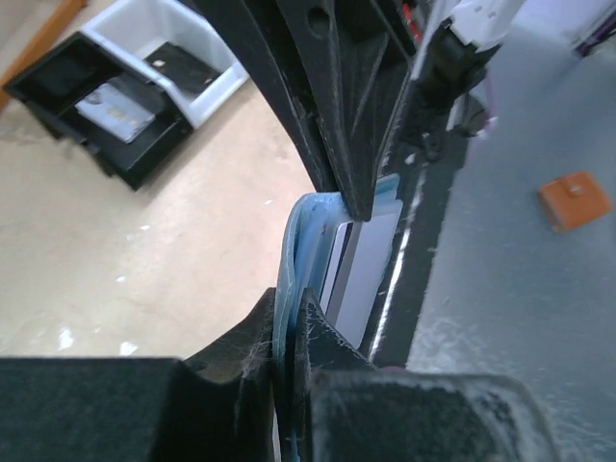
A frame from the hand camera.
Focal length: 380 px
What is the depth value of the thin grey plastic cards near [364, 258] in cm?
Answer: 18.6
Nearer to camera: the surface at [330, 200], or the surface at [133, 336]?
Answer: surface at [330, 200]
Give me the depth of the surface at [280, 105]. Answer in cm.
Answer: 14.9
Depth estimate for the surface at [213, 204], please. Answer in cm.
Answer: 50.8
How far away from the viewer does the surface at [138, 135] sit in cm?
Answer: 51.7
